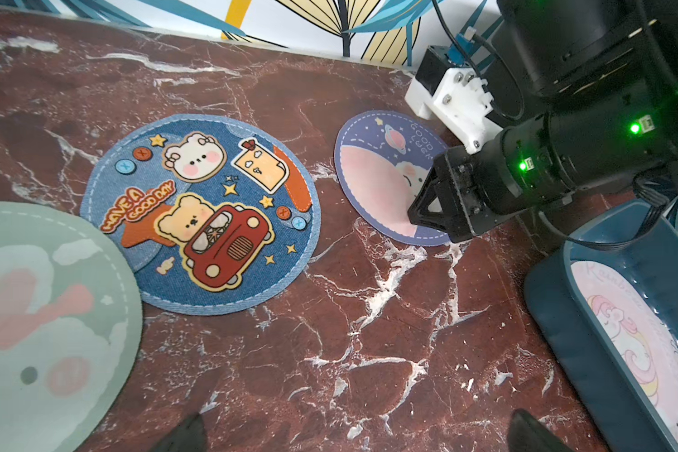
> From the camera's own point of view, is the red car toward its left or right?
Left.
> Which direction, right or left, would you tug the bunny coaster at x=32, y=313 to get it farther from the middle of the image?
Left.
> If the left side of the image is trimmed away right up to the gripper, is the red car removed?
Yes.
